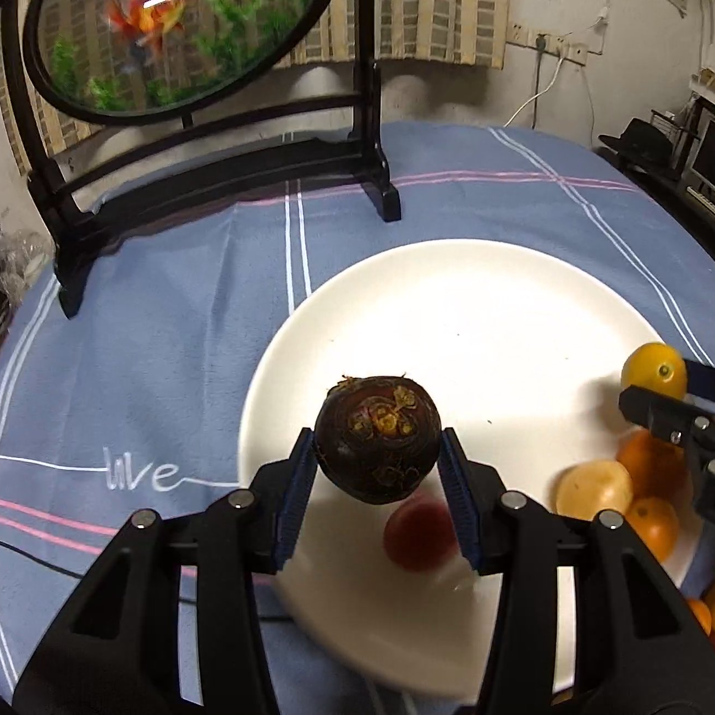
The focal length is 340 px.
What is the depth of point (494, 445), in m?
0.16
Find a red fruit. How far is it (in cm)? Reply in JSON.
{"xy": [419, 539], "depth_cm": 11.2}
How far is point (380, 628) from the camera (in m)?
0.10
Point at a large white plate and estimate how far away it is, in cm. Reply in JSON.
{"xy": [457, 308], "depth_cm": 20.5}
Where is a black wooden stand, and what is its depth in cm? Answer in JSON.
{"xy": [222, 182], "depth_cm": 27.6}
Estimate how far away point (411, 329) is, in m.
0.20
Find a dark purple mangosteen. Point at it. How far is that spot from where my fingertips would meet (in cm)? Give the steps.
Where the fingertips would meet: at (374, 437), depth ≈ 13.1 cm
Dark purple mangosteen: at (378, 439), depth ≈ 10.1 cm
Ahead = object depth - fingertip depth = 10.1 - 13.1 = -3.0 cm
Right of the fingertips ≈ 0.1 cm
Down from the fingertips ≈ -0.7 cm
Straight-line distance = √(ahead² + right² + down²) = √((-3.0)² + 0.1² + (-0.7)²) = 3.1 cm
